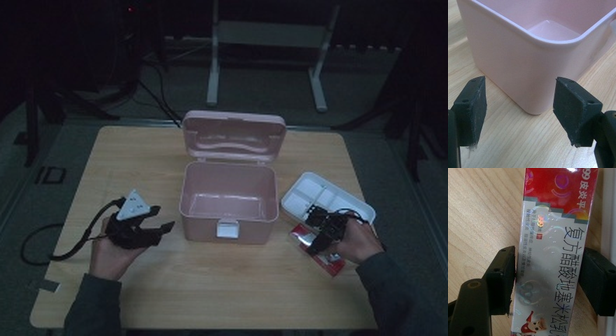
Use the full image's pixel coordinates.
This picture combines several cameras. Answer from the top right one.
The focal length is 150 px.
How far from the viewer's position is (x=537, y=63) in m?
0.11

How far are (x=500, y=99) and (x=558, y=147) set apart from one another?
99 mm

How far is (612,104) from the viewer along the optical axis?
9.40 inches

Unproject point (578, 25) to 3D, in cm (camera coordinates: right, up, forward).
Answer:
(9.1, 11.8, 32.4)

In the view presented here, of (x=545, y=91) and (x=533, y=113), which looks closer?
(x=545, y=91)

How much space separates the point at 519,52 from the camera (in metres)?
0.12

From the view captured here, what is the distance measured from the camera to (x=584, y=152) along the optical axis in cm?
19.2

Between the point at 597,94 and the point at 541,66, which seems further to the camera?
the point at 597,94

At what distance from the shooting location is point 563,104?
9.8 cm

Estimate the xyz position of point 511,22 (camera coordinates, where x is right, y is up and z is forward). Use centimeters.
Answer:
(-1.5, 4.4, 10.6)

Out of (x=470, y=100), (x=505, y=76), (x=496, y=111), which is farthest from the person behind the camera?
(x=496, y=111)

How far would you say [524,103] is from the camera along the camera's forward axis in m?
0.20

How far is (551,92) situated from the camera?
0.559 ft

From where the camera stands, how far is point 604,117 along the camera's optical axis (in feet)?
0.25

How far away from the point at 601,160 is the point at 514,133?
0.13 metres

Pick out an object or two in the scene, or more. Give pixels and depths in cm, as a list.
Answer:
- pink storage box (526, 52): 11.2 cm

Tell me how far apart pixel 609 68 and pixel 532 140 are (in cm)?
18.4
